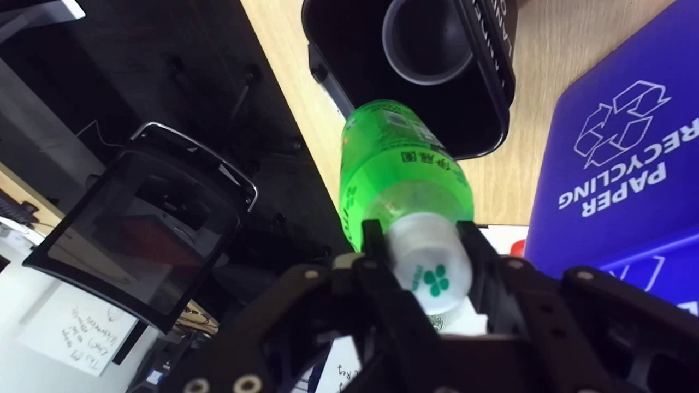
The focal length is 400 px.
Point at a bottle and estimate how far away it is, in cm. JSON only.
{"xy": [404, 186], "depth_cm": 16.9}
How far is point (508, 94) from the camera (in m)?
0.355
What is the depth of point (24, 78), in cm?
247.6
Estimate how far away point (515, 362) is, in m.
0.088
